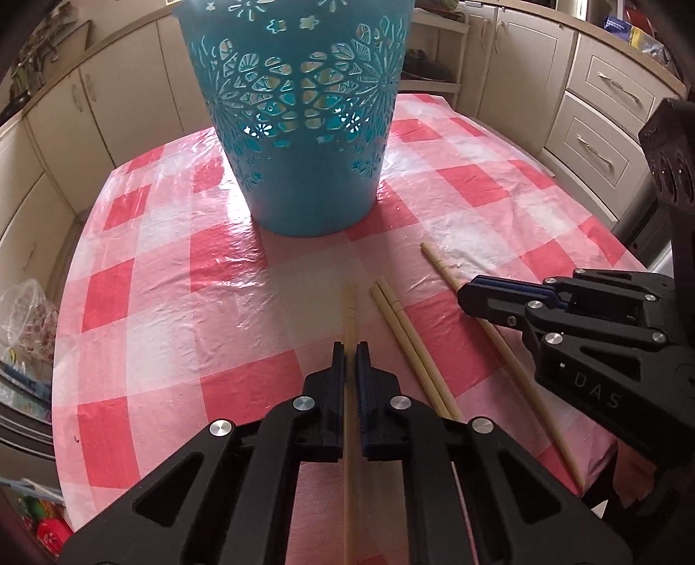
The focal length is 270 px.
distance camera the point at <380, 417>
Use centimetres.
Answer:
about 7.6 centimetres
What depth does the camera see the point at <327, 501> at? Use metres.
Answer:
about 0.088 metres
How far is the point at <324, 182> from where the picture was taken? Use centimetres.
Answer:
about 13.8 centimetres
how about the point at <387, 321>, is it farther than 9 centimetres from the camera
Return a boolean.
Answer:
true
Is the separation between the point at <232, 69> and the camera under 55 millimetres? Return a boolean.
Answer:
false
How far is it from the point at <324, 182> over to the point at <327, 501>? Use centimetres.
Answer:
about 15.9 centimetres
